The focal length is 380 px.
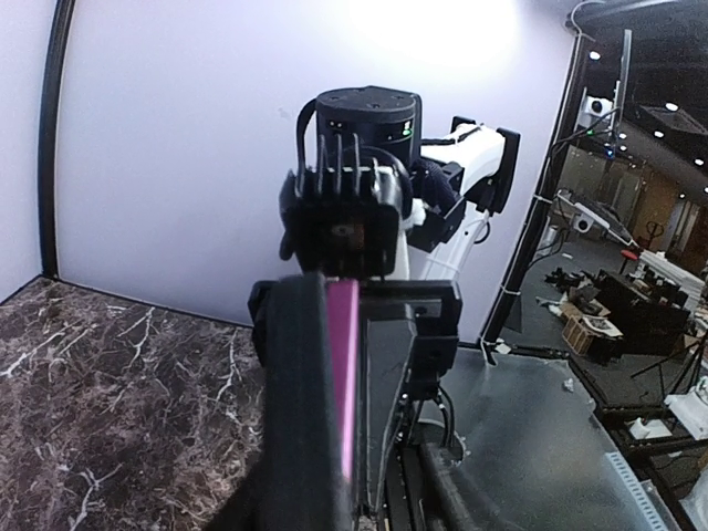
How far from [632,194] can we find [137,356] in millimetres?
5821

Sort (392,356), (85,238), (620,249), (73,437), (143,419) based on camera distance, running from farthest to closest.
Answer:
(620,249), (85,238), (143,419), (73,437), (392,356)

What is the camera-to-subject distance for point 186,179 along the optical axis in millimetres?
654

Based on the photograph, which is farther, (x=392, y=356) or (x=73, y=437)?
(x=73, y=437)

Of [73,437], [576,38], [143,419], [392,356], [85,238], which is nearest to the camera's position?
[392,356]

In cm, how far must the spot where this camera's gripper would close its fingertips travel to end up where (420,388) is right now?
11.0

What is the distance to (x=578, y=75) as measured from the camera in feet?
1.861

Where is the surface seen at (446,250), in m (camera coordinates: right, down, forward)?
(0.132, -0.022, 0.483)

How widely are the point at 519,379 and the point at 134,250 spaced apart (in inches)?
33.35

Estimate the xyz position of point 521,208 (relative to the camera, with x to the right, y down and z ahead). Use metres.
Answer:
(0.348, -0.115, 0.688)

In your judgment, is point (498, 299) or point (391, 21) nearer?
point (391, 21)

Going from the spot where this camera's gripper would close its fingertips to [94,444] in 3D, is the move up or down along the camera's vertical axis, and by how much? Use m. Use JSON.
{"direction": "down", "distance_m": 0.166}

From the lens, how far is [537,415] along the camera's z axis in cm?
61.5

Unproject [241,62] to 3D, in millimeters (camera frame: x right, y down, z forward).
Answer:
(-179, -354, 577)

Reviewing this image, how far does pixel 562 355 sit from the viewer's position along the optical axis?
850 millimetres

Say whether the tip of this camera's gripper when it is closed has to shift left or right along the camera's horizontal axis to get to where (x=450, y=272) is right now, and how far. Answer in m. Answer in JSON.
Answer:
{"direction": "right", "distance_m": 0.138}

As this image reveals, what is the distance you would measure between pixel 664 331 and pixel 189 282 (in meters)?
3.900

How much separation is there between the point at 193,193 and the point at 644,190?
5.728 meters

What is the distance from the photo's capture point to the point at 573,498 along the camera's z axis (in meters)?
0.432

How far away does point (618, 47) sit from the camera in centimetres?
48.5

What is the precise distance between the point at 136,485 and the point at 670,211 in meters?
6.126

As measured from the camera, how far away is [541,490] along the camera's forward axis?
1.460 ft

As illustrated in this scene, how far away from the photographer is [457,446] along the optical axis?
51.8 centimetres

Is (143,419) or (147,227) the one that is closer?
(143,419)

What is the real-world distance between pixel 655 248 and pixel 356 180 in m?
5.994

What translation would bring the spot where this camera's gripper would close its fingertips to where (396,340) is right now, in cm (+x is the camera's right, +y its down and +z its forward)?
(1.9, -2.4, 5.9)

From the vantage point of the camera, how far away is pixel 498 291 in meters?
0.762
